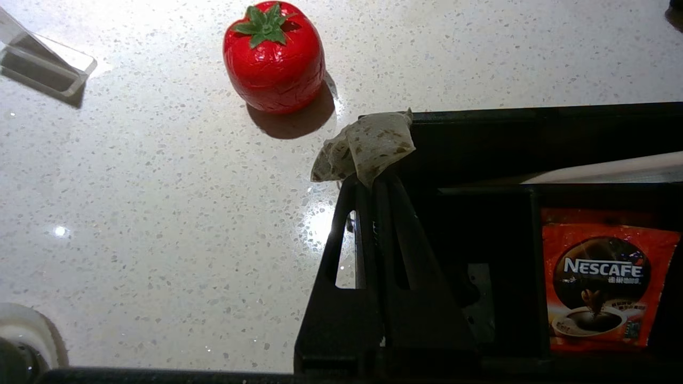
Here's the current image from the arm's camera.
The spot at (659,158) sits 0.16 m from the camera.
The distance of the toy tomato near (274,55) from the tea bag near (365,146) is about 0.15 m.
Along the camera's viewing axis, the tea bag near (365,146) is 0.11 m out.
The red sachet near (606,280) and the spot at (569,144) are 0.07 m apart.
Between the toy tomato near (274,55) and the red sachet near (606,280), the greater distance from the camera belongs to the toy tomato.
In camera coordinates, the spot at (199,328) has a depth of 0.23 m.
